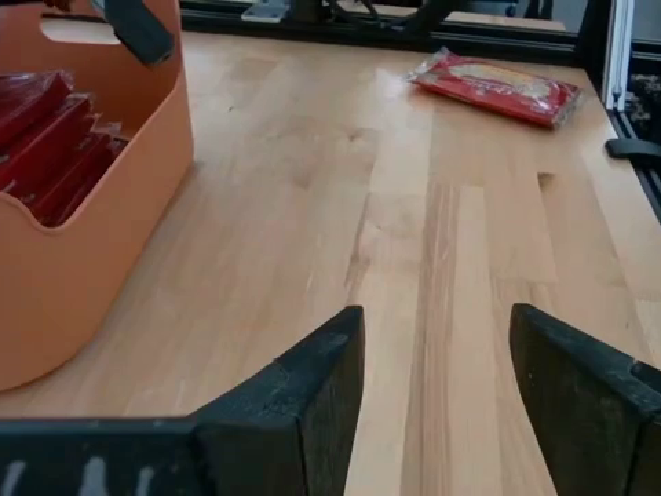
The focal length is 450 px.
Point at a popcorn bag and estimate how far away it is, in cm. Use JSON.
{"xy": [528, 97], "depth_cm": 46.2}
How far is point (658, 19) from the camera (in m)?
3.25
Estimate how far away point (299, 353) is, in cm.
7.7
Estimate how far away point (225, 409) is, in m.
0.06
